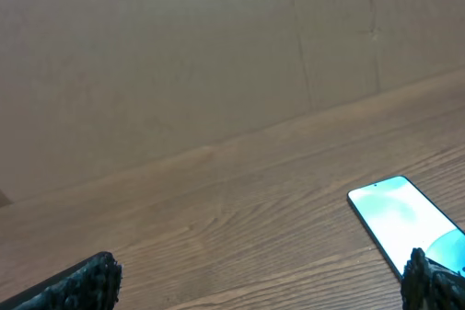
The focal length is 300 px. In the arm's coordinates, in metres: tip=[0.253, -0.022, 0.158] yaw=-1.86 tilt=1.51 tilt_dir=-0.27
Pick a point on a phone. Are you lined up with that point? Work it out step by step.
Phone: pixel (407, 223)
Where the gripper would land, going straight down: below the image
Offset right in the image ~ 0.109 m
Offset up in the image ~ 0.165 m
Image right, in the arm's axes = (cos(yaw), sin(yaw)) = (cos(-1.86), sin(-1.86)) = (-0.285, -0.958)
Image up, in the arm's axes = (-sin(yaw), cos(yaw)) = (0.958, -0.285)
Move = offset right * image right + offset up * image up = 0.109 * (-0.285, -0.958) + 0.165 * (0.958, -0.285) = (0.127, -0.151) m
Target = tip + move = (0.253, -0.022) + (0.127, -0.151) = (0.380, -0.173) m
Distance to move = sqrt(0.127**2 + (-0.151)**2) = 0.197 m
Lined up (within 0.02 m)? 0.197 >= 0.02, so no
